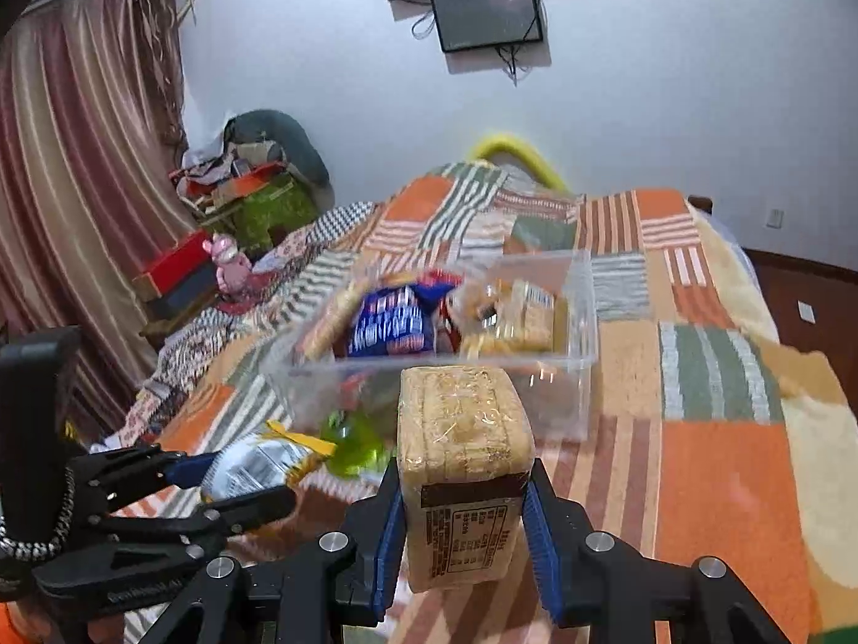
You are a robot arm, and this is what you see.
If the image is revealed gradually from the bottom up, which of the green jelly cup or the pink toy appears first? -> The green jelly cup.
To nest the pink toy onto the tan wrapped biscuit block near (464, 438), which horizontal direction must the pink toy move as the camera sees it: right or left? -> Right.
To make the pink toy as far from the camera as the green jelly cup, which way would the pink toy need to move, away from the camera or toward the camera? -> Toward the camera.
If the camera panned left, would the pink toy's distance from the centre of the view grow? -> No.
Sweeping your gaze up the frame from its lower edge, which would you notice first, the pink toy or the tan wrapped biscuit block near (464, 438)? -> The tan wrapped biscuit block.
